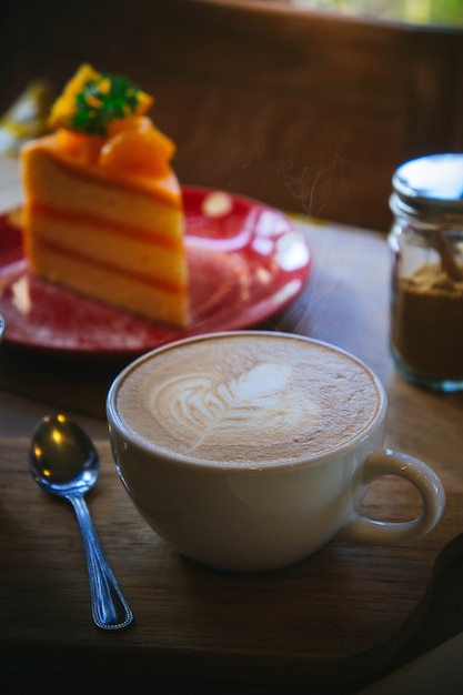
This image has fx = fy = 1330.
The width of the slice of cake is 0.090 meters.
From the viewpoint of this photo, the slice of cake is 0.768 meters away.
The metal teaspoon lies at roughly 0.486 meters from the camera.
The camera is separated from the white coffee cup by 0.424 meters.
